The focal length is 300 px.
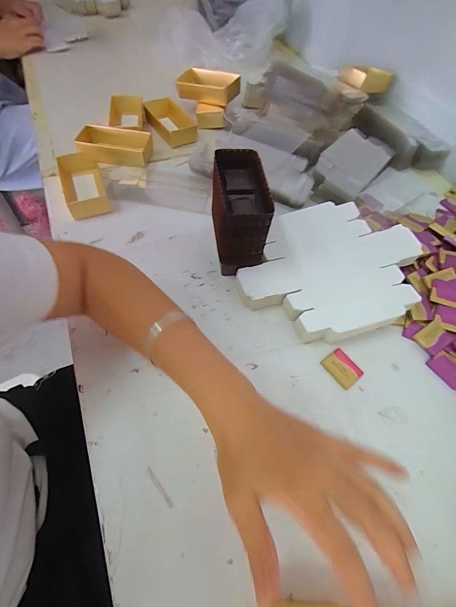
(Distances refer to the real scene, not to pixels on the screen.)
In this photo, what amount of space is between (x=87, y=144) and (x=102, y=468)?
0.482 m

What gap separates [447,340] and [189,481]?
1.136 feet

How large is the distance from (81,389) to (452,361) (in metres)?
0.429

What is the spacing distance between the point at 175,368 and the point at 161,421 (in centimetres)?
8.4

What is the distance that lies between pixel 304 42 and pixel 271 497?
44.94 inches

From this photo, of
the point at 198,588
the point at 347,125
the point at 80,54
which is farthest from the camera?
the point at 80,54

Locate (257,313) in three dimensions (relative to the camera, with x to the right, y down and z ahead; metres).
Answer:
(0.037, 0.013, 0.376)

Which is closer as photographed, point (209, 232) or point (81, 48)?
point (209, 232)

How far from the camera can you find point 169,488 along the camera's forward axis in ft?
0.892

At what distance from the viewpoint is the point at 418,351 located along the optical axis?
0.366m

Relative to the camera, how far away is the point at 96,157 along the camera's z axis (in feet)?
1.645

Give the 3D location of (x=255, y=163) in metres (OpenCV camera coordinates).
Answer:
(0.034, -0.177, 0.372)

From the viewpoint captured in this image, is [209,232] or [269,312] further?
[209,232]

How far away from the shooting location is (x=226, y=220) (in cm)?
31.8

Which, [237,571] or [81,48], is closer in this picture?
[237,571]

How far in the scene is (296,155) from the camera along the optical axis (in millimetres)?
493

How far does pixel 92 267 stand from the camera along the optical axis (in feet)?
0.926

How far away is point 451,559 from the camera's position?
10.27 inches

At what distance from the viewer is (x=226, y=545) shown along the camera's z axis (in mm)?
253

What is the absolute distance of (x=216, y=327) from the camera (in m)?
0.366

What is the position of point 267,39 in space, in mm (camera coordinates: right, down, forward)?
(102, -688, 770)

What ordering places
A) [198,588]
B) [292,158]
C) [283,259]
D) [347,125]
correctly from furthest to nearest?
1. [347,125]
2. [292,158]
3. [283,259]
4. [198,588]
